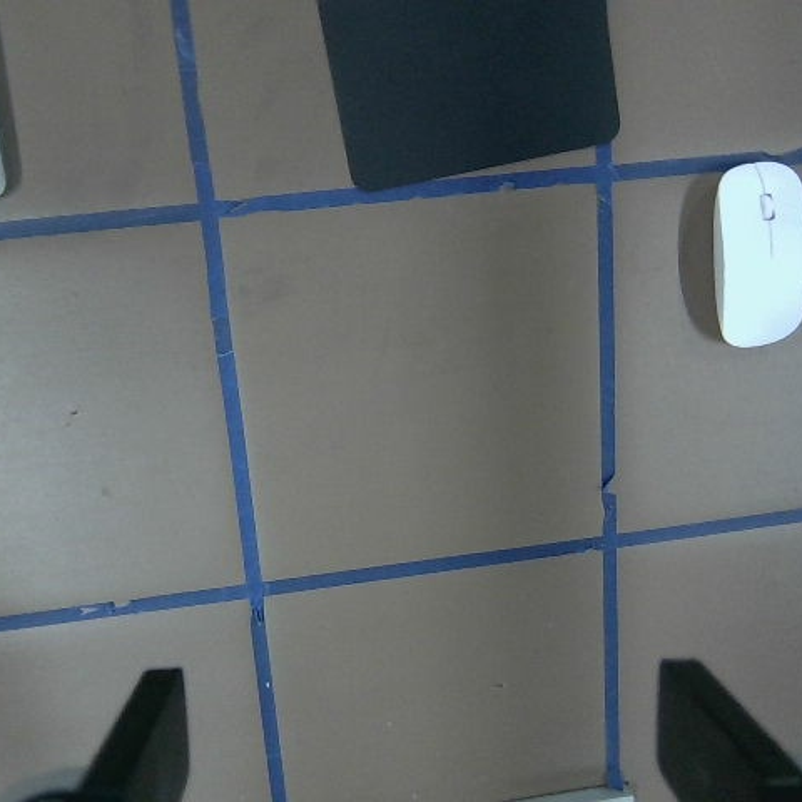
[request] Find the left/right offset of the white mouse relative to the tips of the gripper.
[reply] right 23.0 centimeters
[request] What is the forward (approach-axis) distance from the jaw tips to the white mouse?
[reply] 32.3 centimeters
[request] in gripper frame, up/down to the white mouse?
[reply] up 12.6 centimeters
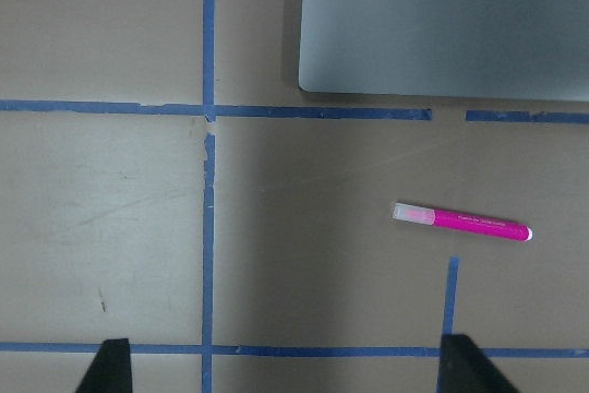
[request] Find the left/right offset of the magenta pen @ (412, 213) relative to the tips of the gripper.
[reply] right 14.8 centimeters
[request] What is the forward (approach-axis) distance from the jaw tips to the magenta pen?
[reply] 32.4 centimeters
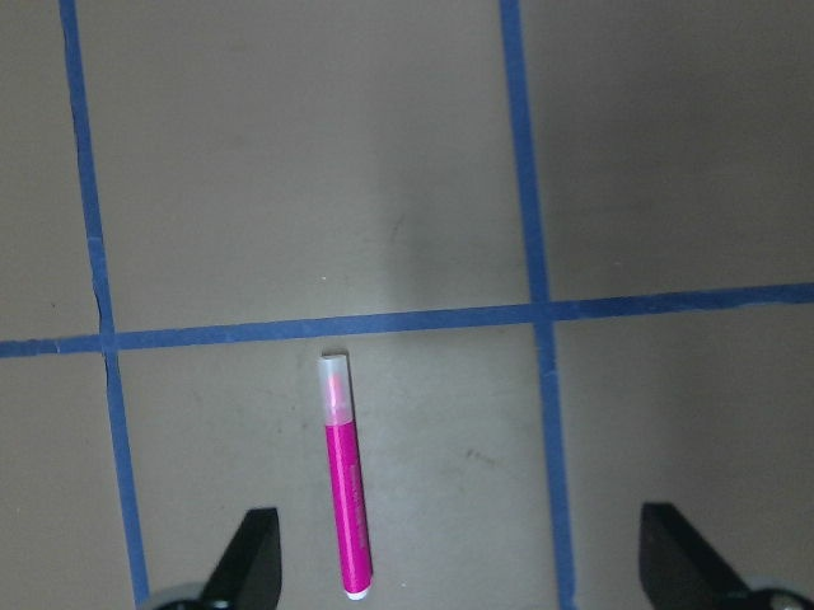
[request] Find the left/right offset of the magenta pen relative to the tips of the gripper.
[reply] left 5.4 centimeters
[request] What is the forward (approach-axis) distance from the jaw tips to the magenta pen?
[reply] 15.6 centimeters
